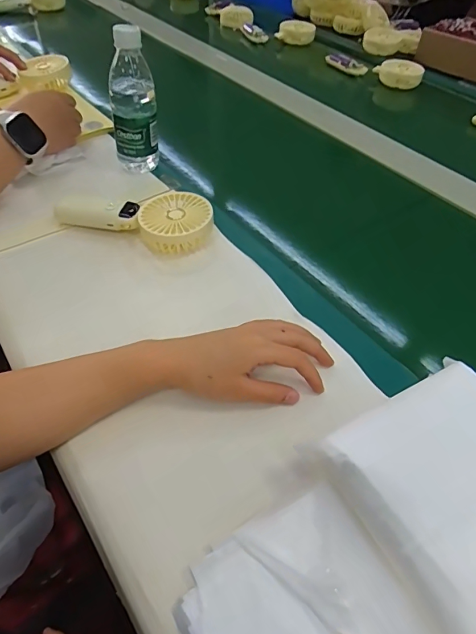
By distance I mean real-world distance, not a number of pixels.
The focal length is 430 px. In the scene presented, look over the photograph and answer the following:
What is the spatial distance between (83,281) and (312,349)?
277mm

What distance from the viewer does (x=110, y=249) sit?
1.685 ft

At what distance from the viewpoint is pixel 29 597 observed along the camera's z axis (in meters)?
0.557

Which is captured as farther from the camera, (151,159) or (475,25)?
(475,25)

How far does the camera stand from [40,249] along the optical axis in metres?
0.512

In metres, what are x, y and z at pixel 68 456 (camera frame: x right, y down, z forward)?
(-0.141, 0.116, 0.354)

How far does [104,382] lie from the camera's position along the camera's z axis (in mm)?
353

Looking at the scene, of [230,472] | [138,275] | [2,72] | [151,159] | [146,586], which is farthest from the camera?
[2,72]

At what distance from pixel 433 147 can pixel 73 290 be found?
0.777m

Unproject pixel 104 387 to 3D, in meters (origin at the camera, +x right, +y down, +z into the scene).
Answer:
(-0.110, 0.059, 0.352)

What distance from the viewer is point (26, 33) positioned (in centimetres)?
113.1

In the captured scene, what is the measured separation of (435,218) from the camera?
56.9 cm

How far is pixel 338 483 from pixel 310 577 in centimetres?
5.9

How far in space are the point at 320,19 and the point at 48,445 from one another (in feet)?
4.269

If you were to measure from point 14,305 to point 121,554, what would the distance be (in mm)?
293

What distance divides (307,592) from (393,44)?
117.0 centimetres

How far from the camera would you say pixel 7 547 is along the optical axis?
48.0cm

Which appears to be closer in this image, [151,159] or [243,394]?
[243,394]

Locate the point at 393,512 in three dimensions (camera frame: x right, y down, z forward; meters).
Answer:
(0.095, 0.119, 0.260)

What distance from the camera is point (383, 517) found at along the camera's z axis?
0.262 m

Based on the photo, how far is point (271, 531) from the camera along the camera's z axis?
0.969 ft

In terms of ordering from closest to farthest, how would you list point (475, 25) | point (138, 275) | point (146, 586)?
1. point (146, 586)
2. point (138, 275)
3. point (475, 25)

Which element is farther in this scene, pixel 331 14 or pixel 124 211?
pixel 331 14
